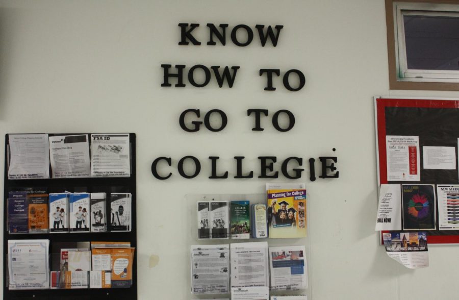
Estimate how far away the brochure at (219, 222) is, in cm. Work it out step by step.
Edge pixels: (219, 200), (219, 238)
Physical span ~ 21.1 cm
Span in pixels = 238 - 200 = 38 px
Focal length ~ 390 px
Distance = focal length * physical span / span in pixels = 390 * 21.1 / 38 = 216.6 cm
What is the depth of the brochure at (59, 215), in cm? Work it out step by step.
Edge pixels: (59, 192), (59, 232)
Physical span ~ 21.4 cm
Span in pixels = 232 - 192 = 40 px
Distance = focal length * physical span / span in pixels = 390 * 21.4 / 40 = 208.7 cm
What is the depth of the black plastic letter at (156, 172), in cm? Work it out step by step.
Edge pixels: (161, 156), (161, 180)
Physical span ~ 13.2 cm
Span in pixels = 180 - 156 = 24 px
Distance = focal length * physical span / span in pixels = 390 * 13.2 / 24 = 214.5 cm
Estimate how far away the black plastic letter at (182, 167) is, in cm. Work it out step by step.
Edge pixels: (177, 167), (200, 167)
Physical span ~ 13.2 cm
Span in pixels = 200 - 177 = 23 px
Distance = focal length * physical span / span in pixels = 390 * 13.2 / 23 = 223.8 cm
